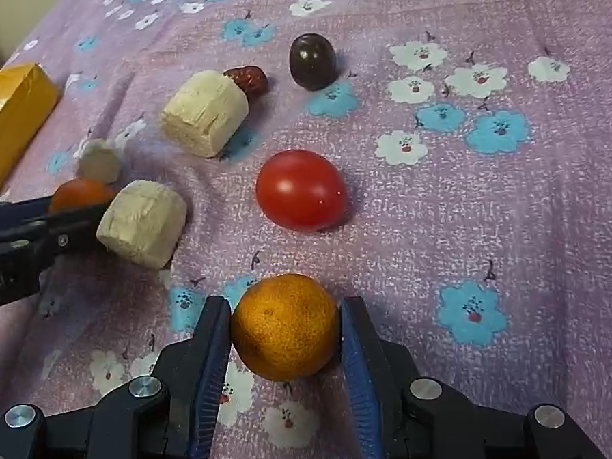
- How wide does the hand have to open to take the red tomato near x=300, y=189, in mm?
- 32 millimetres, roughly.
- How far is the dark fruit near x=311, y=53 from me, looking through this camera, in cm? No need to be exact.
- 19 centimetres from the camera.
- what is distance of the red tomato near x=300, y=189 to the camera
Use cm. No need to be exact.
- The red tomato near x=300, y=189 sits about 14 centimetres away.
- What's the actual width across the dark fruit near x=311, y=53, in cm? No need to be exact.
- Looks like 2 centimetres.
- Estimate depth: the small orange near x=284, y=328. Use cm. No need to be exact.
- 11 centimetres from the camera.
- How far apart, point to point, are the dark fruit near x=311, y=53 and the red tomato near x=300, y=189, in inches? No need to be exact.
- 3 inches or so.
